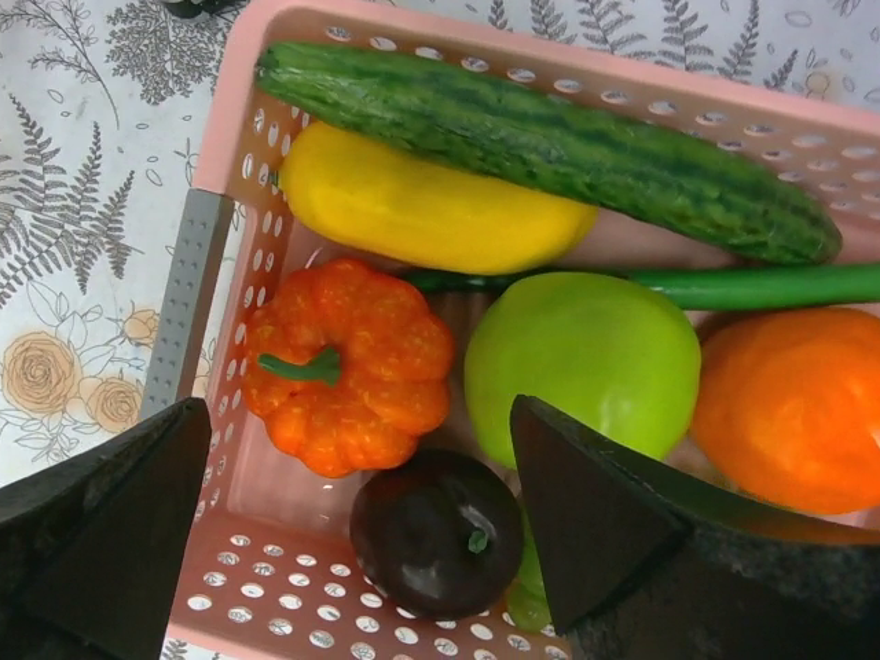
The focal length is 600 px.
After the gripper moves 0.2 meters in its pointing direction, are the fingertips short of the point level with the long green pod seen at (766, 288)? no
If someone slid the long green pod seen at (766, 288) over to the orange fruit seen at (816, 418), would it travel up or down in the frame? down
which way to slide the long green pod seen at (766, 288) so it lines up with the gripper, left or right in the photo? left
